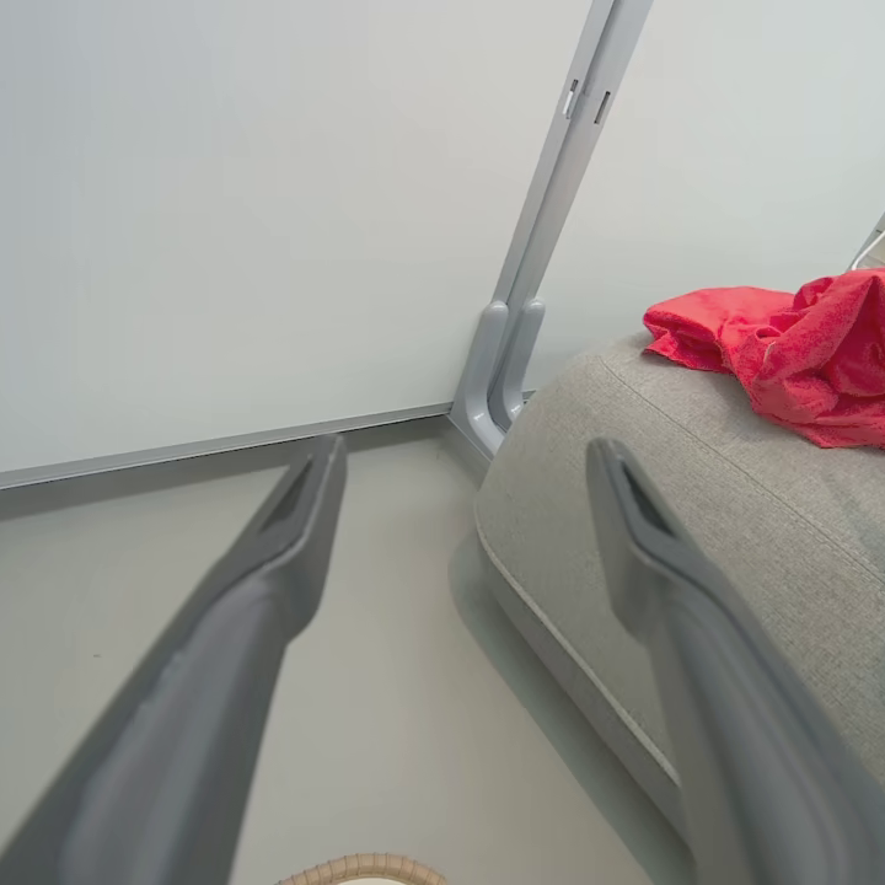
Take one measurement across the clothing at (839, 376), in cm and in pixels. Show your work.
Real size ≈ 12.4 cm
Edge pixels: (812, 442), (884, 268)
Size in pixels = sqrt((884 - 812)^2 + (442 - 268)^2) = 188 px
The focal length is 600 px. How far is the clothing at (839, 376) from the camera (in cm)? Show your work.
Depth = focal length * real size / size in pixels = 600 * 12.4 / 188 = 39.6 cm
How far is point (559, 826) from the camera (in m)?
0.499
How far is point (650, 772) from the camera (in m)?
0.466
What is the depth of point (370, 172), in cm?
56.4
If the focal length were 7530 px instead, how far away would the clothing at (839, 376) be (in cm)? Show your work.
Depth = focal length * real size / size in pixels = 7530 * 12.4 / 188 = 496.7 cm
